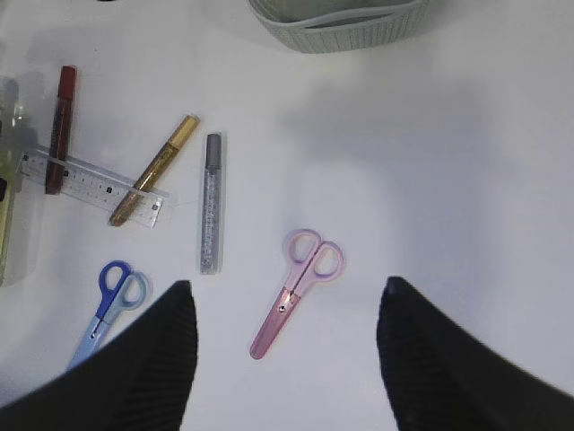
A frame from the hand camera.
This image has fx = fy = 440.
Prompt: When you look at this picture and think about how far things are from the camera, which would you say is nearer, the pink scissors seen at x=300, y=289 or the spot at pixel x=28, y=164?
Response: The pink scissors seen at x=300, y=289

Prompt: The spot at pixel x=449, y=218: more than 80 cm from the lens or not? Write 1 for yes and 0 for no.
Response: 0

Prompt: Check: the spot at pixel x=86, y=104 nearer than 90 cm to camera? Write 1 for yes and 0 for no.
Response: 1

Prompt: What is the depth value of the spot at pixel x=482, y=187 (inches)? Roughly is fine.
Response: Approximately 14 in

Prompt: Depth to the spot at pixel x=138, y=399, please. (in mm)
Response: Approximately 77 mm

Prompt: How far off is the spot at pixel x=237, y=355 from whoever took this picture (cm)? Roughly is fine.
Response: Approximately 40 cm

